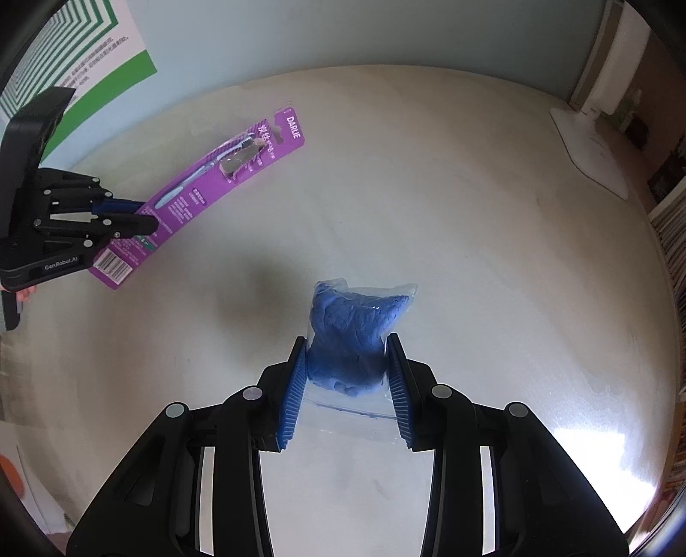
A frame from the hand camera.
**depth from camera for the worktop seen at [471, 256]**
It's 0.161 meters away.

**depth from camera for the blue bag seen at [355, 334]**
It's 0.105 meters away.

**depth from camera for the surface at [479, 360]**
It's 0.137 meters away.

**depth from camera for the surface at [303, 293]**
It's 0.160 meters away.

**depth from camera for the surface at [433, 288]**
It's 0.156 meters away.

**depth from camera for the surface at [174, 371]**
It's 0.147 meters away.

